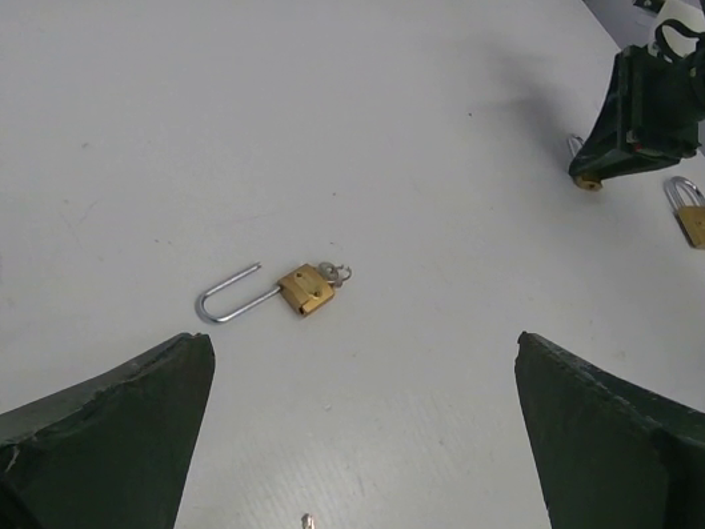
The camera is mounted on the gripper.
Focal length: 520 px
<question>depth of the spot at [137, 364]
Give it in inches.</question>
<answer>4.5 inches.</answer>
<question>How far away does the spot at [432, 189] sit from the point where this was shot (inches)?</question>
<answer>Approximately 17.9 inches.</answer>
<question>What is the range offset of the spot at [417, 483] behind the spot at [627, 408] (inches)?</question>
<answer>My estimate is 9.1 inches.</answer>
